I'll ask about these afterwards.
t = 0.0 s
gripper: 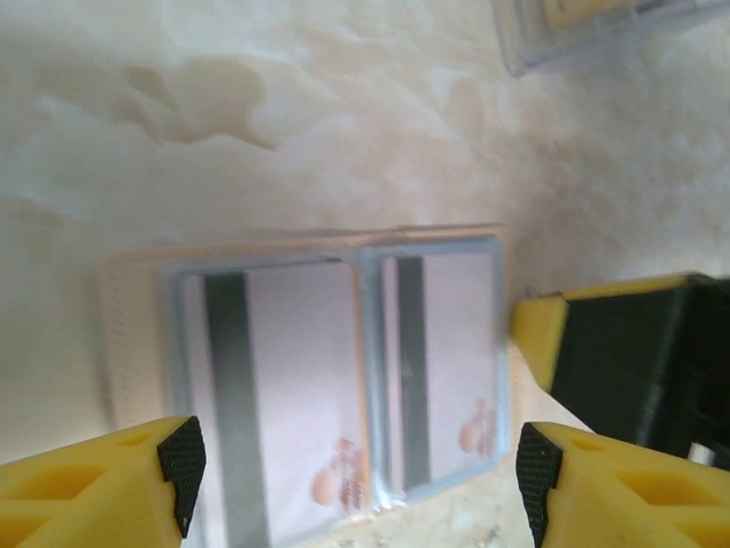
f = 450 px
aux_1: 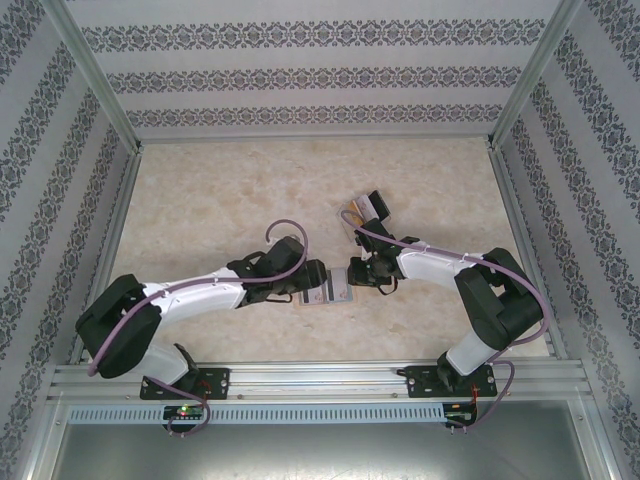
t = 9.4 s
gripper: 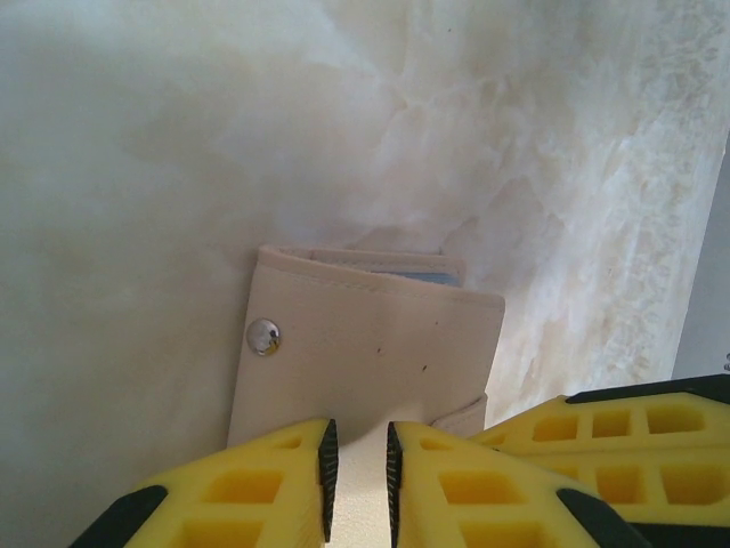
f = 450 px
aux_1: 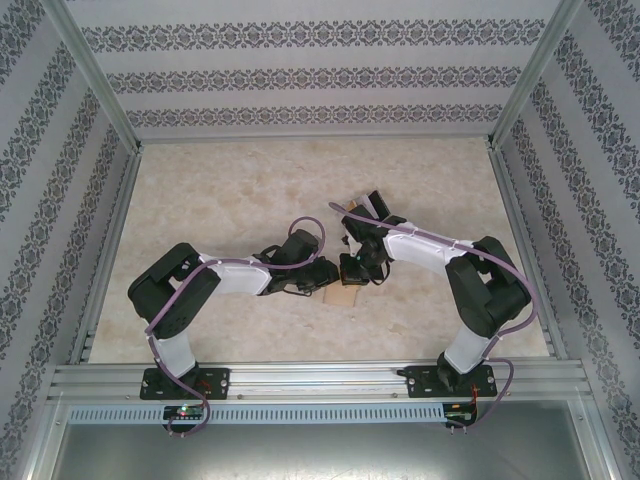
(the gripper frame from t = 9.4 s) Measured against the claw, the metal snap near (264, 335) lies left.
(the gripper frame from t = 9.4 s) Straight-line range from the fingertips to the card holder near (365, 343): 0.8 inches.
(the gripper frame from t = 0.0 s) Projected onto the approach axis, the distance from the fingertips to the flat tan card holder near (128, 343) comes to 1.4 inches.
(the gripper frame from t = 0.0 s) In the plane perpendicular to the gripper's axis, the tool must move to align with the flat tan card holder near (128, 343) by 2.6 inches left and 0.0 inches up.
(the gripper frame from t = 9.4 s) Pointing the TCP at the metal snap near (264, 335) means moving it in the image up.
